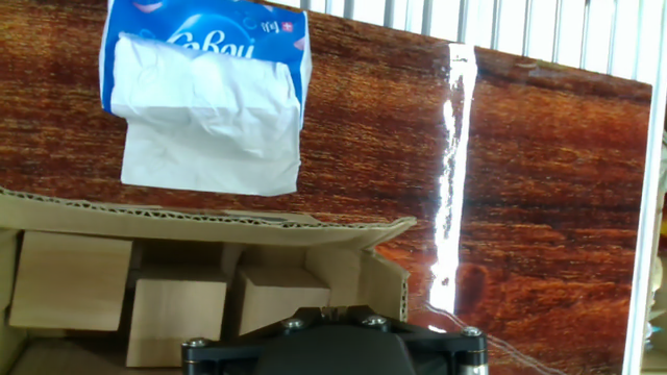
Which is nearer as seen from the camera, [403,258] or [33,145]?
[33,145]

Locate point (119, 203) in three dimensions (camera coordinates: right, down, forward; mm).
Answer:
(-171, 7, 370)

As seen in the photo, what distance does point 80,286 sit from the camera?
11.92 inches

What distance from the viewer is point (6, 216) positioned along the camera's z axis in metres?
0.21

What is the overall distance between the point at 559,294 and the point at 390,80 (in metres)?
0.31

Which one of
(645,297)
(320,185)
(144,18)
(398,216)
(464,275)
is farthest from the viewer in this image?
(645,297)

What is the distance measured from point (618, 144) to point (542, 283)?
0.623 ft

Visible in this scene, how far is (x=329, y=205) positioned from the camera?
43.3 centimetres

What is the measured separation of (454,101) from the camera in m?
0.47

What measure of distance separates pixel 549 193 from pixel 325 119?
0.27 m

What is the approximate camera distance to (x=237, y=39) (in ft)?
1.12

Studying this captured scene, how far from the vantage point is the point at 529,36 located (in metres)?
0.50

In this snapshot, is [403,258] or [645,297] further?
[645,297]

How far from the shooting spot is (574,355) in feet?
1.82

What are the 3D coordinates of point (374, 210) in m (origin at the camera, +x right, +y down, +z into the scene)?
(0.035, 0.016, 0.449)

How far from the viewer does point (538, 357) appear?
1.752 feet

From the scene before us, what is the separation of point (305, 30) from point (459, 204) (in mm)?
233

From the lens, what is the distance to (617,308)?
1.881ft

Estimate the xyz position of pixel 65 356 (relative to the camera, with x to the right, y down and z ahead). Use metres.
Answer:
(-0.190, 0.113, 0.328)

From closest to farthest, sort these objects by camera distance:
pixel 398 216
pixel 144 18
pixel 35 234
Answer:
1. pixel 35 234
2. pixel 144 18
3. pixel 398 216

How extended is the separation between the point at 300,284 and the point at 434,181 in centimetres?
18.3

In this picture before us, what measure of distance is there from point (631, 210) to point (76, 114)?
596 millimetres

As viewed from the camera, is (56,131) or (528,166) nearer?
(56,131)
